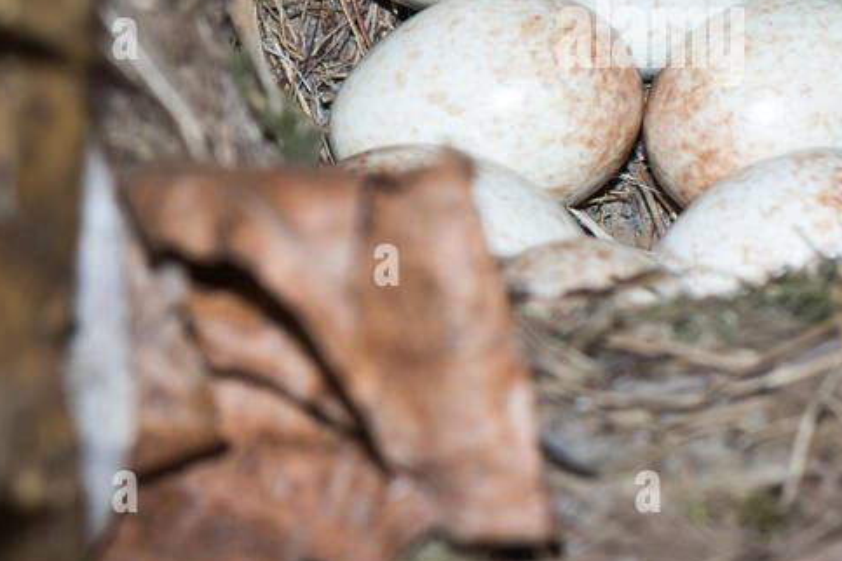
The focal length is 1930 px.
What is the depth value of the speckled egg at [499, 89]? (in cm) Number only.
13
